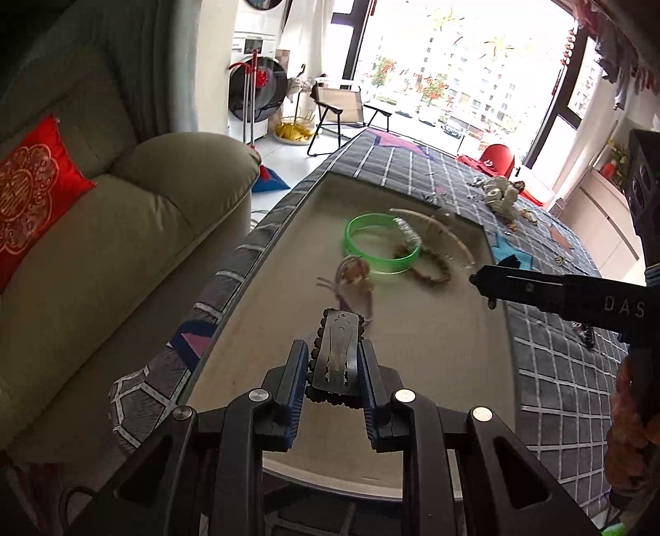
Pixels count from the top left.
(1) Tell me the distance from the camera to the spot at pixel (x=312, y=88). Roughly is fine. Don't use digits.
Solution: Fifty-five inches
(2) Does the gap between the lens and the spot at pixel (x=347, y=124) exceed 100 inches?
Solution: No
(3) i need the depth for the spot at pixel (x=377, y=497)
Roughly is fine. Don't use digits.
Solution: Four inches
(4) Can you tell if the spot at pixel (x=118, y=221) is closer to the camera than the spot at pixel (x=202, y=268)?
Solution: Yes
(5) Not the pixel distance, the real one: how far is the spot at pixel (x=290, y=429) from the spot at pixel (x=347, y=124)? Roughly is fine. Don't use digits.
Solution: Seventy-three inches
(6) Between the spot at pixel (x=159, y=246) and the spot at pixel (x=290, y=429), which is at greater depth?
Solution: The spot at pixel (x=159, y=246)
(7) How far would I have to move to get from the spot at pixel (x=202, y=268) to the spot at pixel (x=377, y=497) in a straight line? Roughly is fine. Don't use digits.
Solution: Nineteen inches
